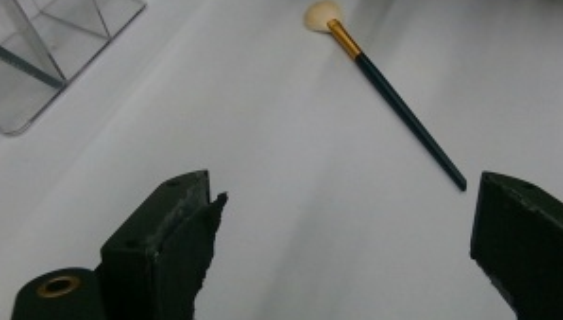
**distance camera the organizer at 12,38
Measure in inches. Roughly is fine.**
8 inches.

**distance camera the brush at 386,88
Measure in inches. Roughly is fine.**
10 inches.

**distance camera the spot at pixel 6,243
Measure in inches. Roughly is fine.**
8 inches.

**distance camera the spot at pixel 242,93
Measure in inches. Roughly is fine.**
10 inches.

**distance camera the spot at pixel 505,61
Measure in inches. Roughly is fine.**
11 inches.

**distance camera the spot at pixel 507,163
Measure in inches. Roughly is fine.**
9 inches.

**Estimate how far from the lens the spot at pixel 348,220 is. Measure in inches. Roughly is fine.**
8 inches.

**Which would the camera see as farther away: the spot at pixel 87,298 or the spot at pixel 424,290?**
The spot at pixel 424,290.

